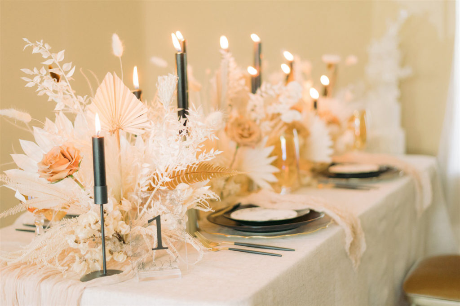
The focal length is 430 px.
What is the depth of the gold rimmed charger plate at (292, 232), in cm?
108.4
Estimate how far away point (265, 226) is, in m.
1.08
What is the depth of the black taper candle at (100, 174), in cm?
78.1
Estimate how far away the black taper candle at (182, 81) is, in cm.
108.4
